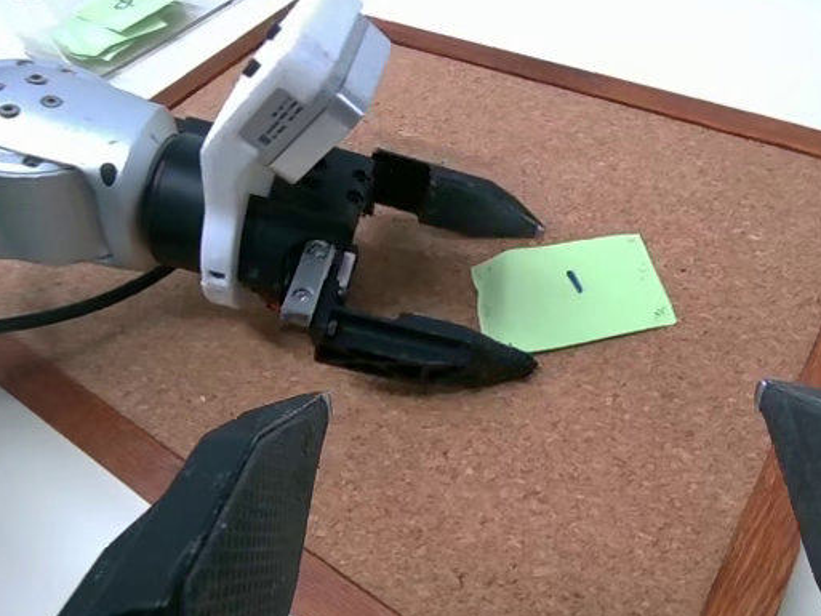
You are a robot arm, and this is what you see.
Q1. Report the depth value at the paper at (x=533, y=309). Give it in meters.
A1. approx. 0.249 m

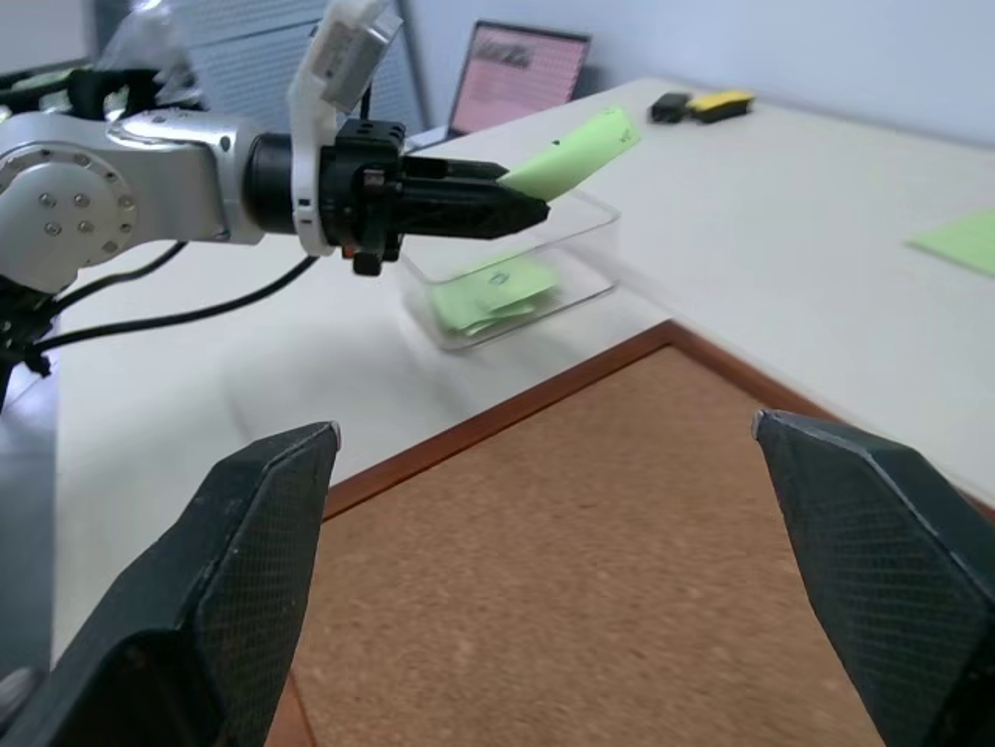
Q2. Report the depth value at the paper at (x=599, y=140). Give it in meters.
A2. approx. 0.281 m

